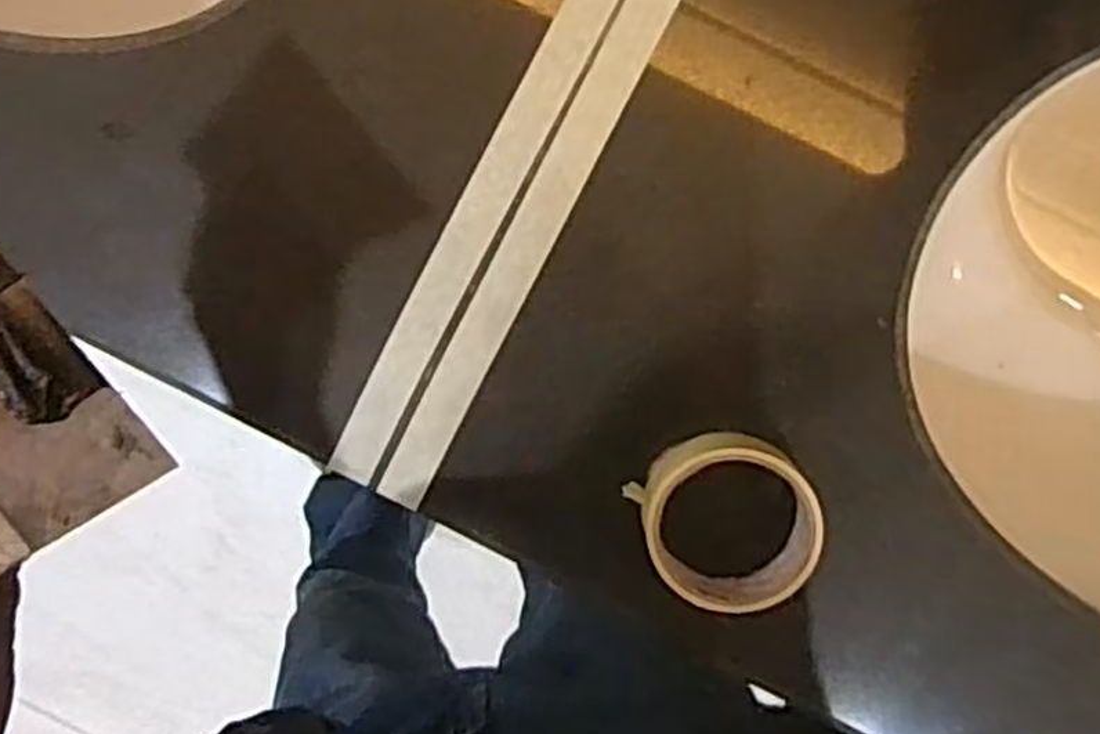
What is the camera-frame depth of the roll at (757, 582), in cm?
50.0
